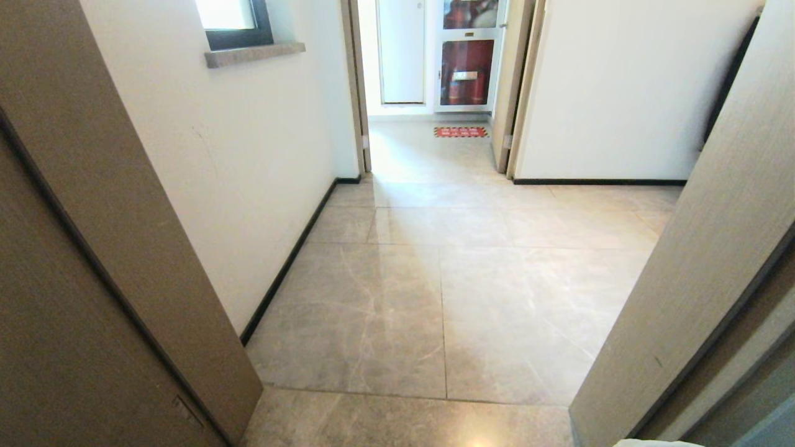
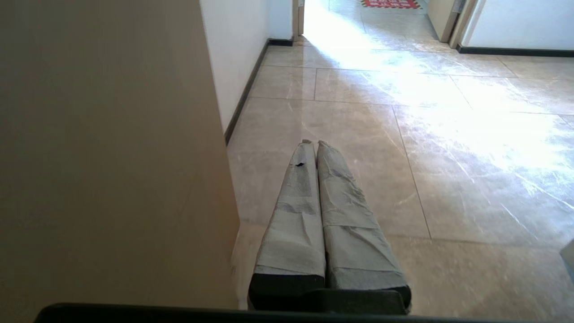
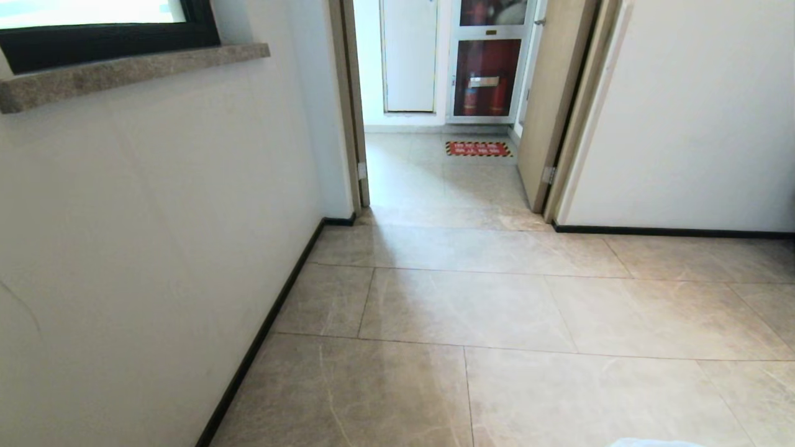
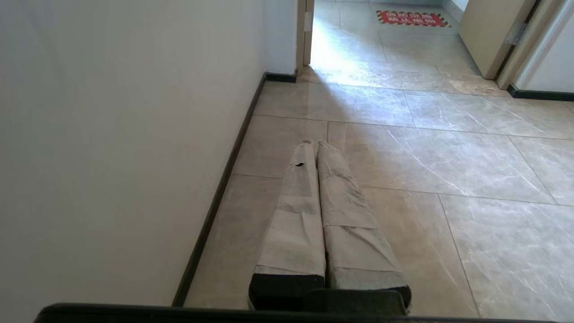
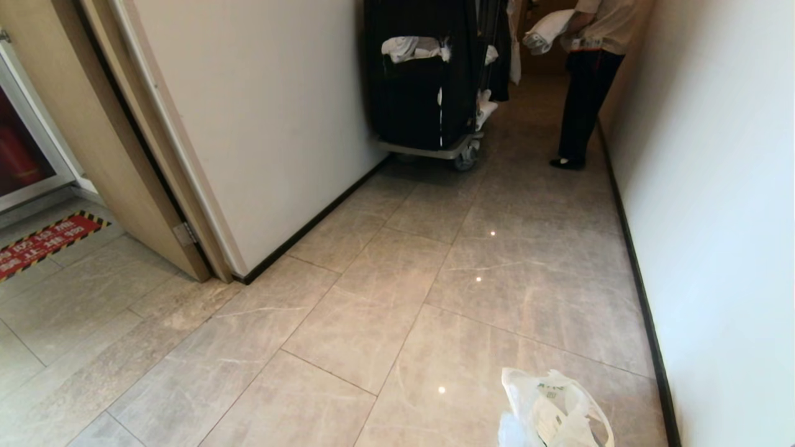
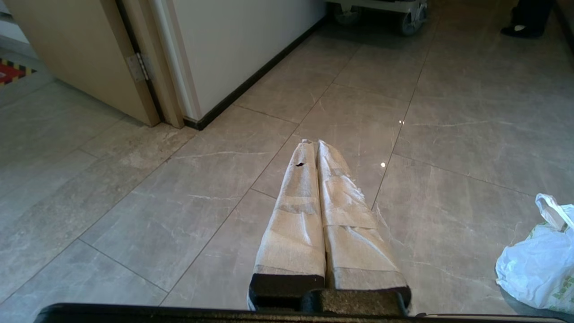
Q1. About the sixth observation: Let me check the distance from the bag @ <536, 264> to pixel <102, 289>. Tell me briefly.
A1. From the bag @ <536, 264> to pixel <102, 289> it is 107.1 centimeters.

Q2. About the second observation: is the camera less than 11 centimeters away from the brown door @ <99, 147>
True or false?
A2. false

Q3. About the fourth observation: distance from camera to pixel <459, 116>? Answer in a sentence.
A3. The estimated depth of pixel <459, 116> from the camera is 141.3 centimeters.

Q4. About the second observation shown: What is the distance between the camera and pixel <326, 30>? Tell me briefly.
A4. The camera is separated from pixel <326, 30> by 238.7 centimeters.

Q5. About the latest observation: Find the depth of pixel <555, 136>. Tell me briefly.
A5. Pixel <555, 136> lies at roughly 125.2 centimeters from the camera.

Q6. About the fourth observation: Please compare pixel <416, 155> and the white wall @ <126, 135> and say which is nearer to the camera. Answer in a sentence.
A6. Comparing pixel <416, 155> with the white wall @ <126, 135>, the nearer to the camera is the white wall @ <126, 135>.

